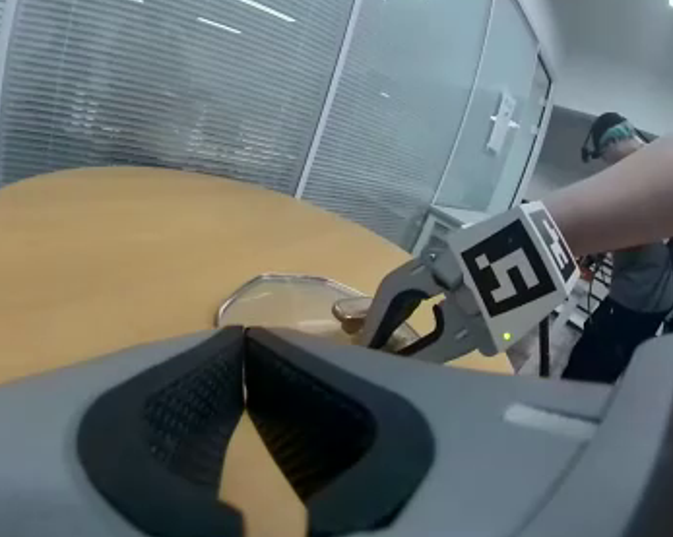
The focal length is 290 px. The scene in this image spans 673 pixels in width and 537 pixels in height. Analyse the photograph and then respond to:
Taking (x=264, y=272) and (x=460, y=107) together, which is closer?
(x=264, y=272)

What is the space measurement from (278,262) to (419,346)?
0.312m

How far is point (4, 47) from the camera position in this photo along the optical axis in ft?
0.880

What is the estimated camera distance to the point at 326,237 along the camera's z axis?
738mm

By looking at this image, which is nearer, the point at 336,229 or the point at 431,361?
the point at 431,361

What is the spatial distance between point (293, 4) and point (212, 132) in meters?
0.536

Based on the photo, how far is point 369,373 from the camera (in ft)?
0.288

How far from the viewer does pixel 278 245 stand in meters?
0.595

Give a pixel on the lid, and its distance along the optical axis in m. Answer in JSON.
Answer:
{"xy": [289, 299], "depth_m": 0.445}

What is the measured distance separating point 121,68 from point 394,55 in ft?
3.675

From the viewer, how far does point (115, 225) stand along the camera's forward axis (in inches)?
15.35

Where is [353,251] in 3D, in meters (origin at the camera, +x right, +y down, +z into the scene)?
(0.042, -0.041, 0.727)

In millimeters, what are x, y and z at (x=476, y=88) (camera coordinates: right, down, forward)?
(967, -1067, 1663)

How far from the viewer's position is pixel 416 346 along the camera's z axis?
29.1cm

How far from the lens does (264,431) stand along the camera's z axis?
0.366 ft

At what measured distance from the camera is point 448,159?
6.004 ft

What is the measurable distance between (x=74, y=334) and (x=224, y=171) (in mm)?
823

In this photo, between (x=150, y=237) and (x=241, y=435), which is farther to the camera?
(x=150, y=237)
